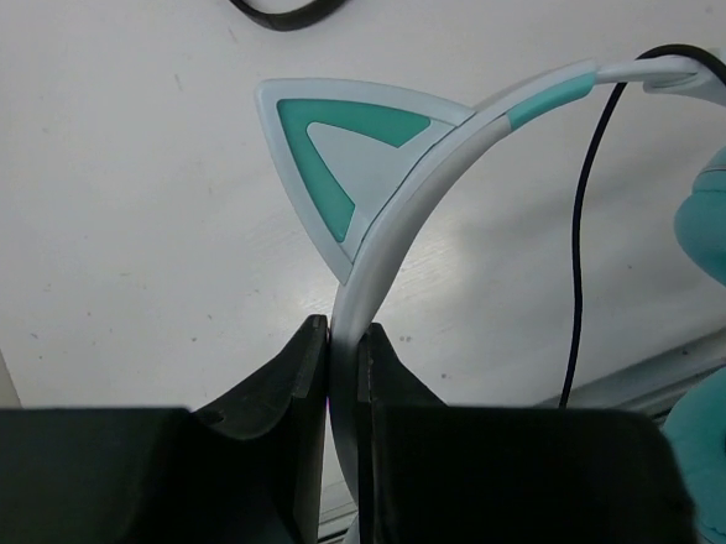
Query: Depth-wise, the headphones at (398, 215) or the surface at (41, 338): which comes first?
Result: The headphones at (398, 215)
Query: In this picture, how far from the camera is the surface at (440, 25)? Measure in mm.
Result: 368 mm
